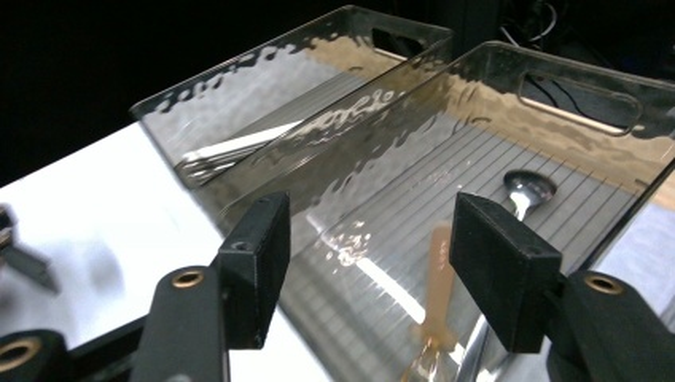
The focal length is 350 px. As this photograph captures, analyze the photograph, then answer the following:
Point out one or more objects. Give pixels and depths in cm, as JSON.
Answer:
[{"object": "wooden-handled utensil", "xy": [438, 279], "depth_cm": 22.3}, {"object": "spoon", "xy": [526, 191], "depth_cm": 25.3}]

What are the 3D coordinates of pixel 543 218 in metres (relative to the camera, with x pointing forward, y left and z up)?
(0.242, -0.145, -0.020)

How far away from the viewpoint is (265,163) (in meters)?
0.24

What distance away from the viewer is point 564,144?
0.903 ft

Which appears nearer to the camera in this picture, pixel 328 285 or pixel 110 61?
pixel 328 285

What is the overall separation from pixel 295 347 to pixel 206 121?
0.25m

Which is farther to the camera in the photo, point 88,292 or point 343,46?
point 343,46

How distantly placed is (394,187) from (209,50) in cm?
62.0

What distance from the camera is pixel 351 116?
0.887ft

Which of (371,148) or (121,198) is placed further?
(121,198)

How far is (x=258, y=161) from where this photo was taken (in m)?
0.24

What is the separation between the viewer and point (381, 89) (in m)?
0.28

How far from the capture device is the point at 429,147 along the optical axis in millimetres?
308

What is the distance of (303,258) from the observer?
25.9cm

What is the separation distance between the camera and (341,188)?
0.892 ft

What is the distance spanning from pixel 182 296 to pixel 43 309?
0.30m

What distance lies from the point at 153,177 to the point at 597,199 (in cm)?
39.7

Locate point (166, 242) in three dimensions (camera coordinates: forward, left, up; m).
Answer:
(0.296, 0.146, -0.045)
